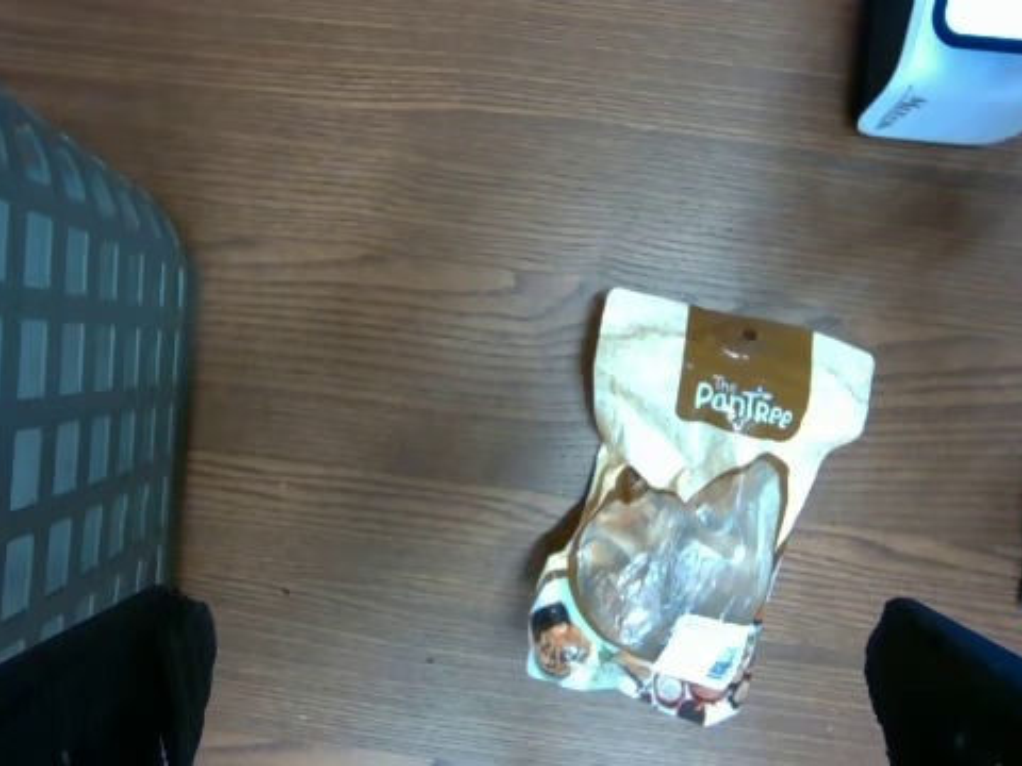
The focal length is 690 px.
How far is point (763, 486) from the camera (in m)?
0.37
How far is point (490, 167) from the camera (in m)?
0.39
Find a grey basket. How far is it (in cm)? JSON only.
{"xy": [20, 277], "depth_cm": 22.2}
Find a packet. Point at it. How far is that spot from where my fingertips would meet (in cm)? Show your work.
Where the fingertips would meet: at (525, 629), depth ≈ 9.5 cm
Packet: at (729, 392), depth ≈ 35.3 cm
Forward = object depth − fingertip depth = 35.3 − 9.5 = 25.8 cm
Right of the fingertips ≈ 10.1 cm
Down from the fingertips ≈ -3.0 cm
Distance = √(forward² + right² + down²) = √(25.8² + 10.1² + (-3.0)²) = 27.9 cm
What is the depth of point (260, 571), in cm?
39.6
